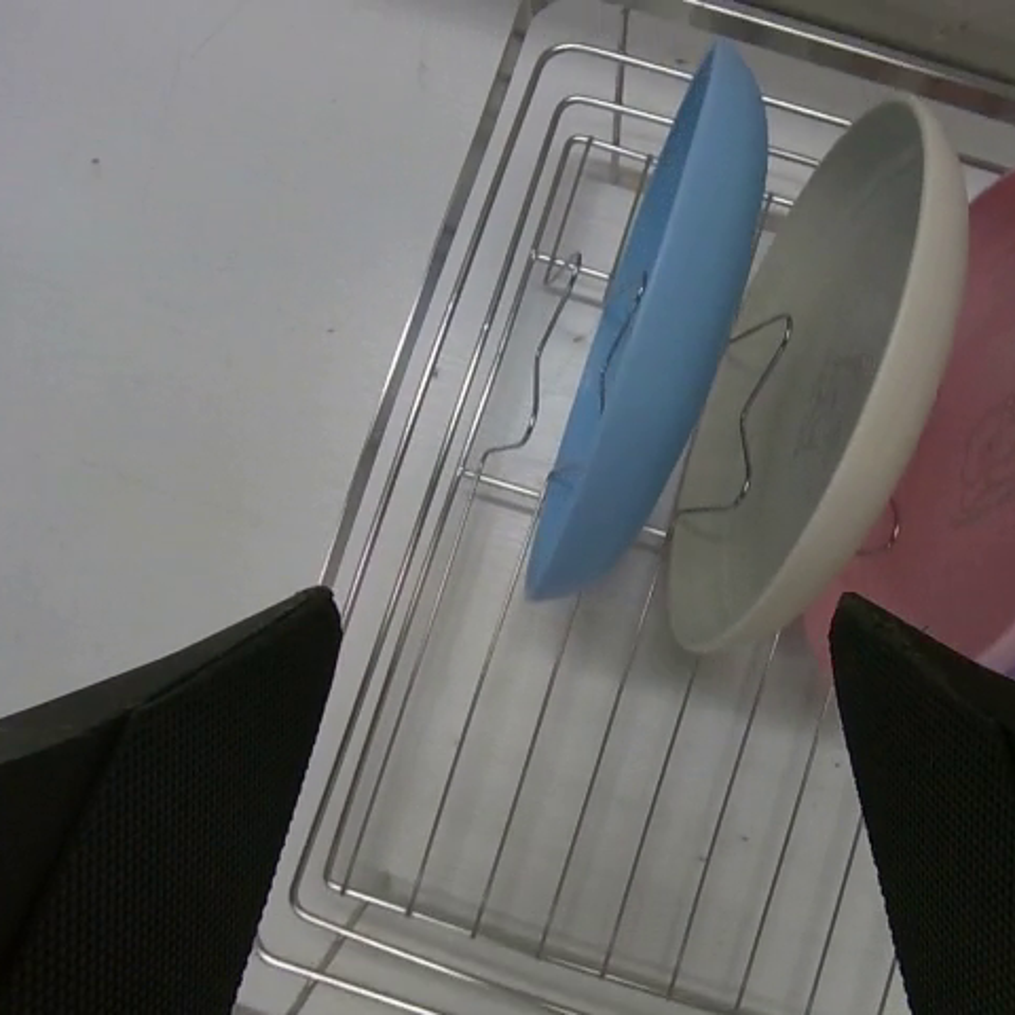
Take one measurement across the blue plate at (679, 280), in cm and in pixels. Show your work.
Actual size ≈ 16.4 cm
Edge pixels: (582, 586), (745, 63)
Size in the image = sqrt((745 - 582)^2 + (586 - 63)^2) = 548 px
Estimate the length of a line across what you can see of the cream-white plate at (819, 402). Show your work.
Actual size ≈ 16.6 cm
Edge pixels: (745, 640), (913, 101)
Size in the image = sqrt((913 - 745)^2 + (640 - 101)^2) = 565 px
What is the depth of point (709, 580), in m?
0.325
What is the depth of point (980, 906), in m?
0.089
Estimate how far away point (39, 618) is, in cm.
39.7
